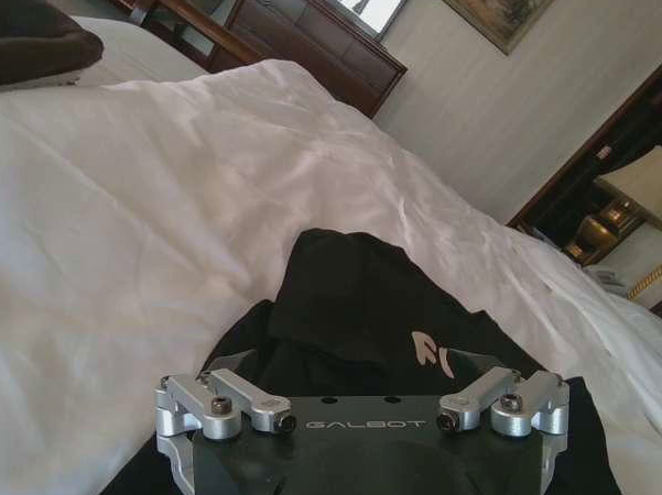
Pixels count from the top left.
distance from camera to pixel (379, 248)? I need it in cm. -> 56.5
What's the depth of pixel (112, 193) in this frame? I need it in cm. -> 30.7
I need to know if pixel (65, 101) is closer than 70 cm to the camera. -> yes
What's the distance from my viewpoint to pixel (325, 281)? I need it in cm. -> 39.7
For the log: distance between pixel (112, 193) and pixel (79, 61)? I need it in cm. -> 19.5
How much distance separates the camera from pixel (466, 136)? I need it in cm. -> 340.5
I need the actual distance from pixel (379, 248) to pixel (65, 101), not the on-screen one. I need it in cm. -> 37.1
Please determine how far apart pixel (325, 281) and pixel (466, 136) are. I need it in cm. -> 331.2
